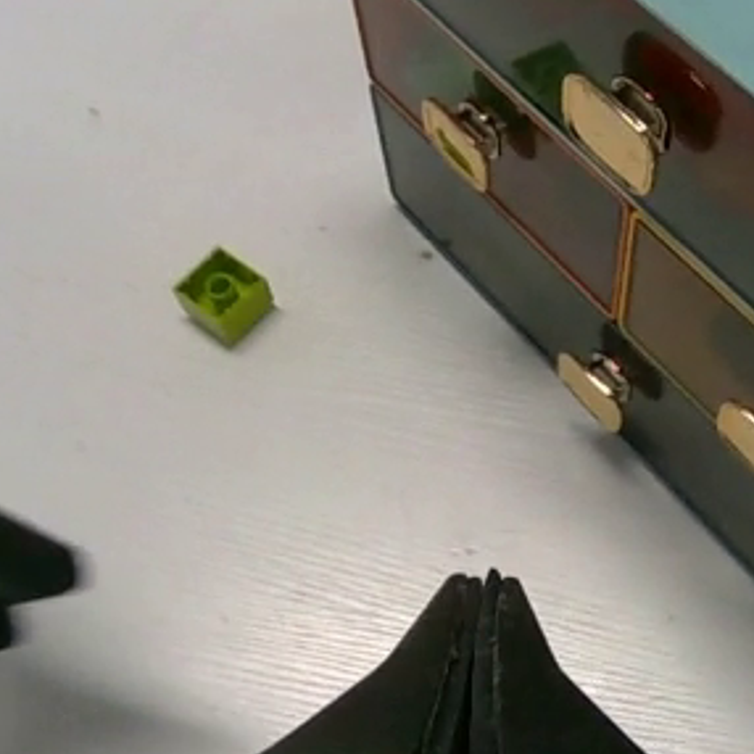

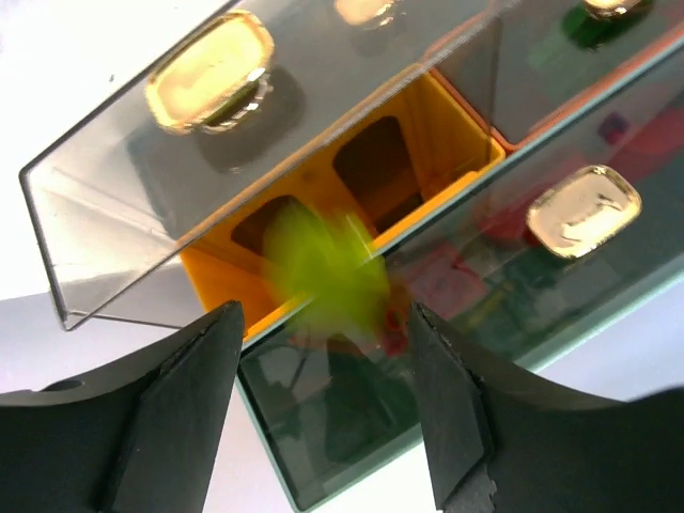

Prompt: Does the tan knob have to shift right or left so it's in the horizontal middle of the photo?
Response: right

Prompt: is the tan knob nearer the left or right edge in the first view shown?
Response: right

